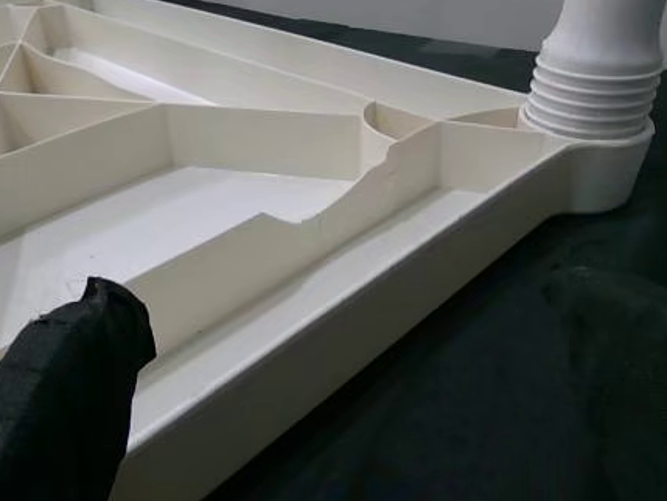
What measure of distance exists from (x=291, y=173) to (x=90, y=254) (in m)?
0.10

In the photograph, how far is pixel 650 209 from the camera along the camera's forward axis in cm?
28.6

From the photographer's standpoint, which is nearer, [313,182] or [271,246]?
[271,246]

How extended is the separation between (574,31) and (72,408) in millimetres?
238

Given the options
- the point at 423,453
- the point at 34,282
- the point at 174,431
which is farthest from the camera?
the point at 34,282

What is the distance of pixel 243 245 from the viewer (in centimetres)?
20.8

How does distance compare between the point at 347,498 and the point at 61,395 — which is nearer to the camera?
the point at 61,395

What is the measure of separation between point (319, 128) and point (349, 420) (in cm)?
15.1

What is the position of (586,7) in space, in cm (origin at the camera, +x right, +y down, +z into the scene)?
(9.6, -9.3, 24.5)

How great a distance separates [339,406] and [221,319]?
5.0 centimetres

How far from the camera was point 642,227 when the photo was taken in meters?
0.27

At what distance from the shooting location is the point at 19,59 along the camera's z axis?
0.38 m

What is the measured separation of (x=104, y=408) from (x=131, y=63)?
1.373 feet

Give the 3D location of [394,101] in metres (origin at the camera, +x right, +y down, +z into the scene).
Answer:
(0.031, -0.076, 0.327)

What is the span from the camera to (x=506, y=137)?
27.3cm

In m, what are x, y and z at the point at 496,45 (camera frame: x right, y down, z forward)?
(0.139, -0.175, 0.548)

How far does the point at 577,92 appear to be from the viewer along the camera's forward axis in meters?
0.26

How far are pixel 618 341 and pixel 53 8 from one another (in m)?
0.51

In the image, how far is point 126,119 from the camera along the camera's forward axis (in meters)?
0.28

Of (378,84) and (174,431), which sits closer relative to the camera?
(174,431)

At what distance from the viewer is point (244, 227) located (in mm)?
205

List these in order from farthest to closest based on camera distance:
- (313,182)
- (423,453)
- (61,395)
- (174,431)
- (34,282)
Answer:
(313,182) → (34,282) → (423,453) → (174,431) → (61,395)

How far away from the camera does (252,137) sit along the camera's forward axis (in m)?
0.30
